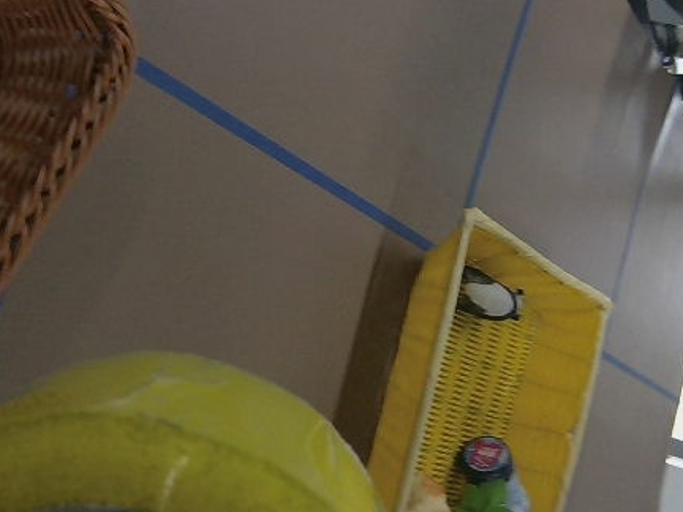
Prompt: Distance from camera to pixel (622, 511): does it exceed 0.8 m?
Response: yes

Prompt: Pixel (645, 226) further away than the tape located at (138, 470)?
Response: yes

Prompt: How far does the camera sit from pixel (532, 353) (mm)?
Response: Depth: 793 mm.

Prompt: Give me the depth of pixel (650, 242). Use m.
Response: The depth is 1.067 m.

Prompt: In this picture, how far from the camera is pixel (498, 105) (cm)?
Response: About 70.3 cm.

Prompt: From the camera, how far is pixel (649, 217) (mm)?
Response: 1046 mm, roughly.

